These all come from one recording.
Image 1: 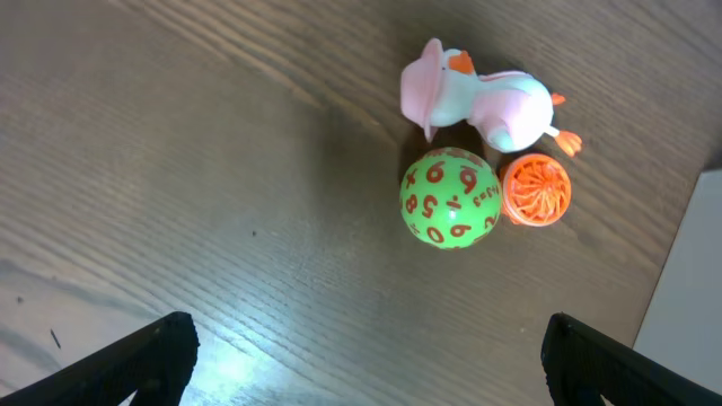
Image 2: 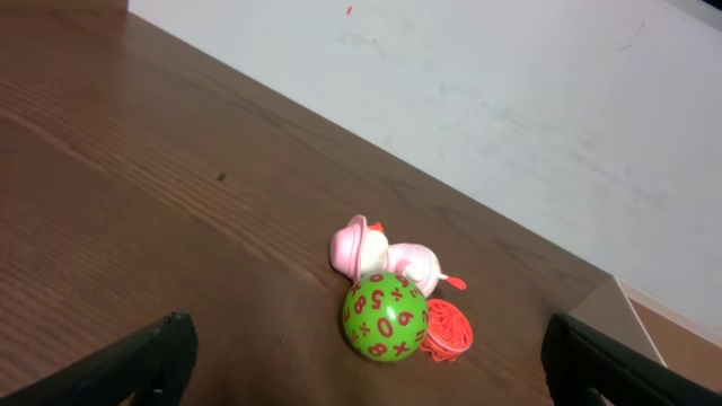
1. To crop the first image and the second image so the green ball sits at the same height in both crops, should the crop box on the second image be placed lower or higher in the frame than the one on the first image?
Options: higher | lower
lower
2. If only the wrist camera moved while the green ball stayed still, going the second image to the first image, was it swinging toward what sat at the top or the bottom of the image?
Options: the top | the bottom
the bottom
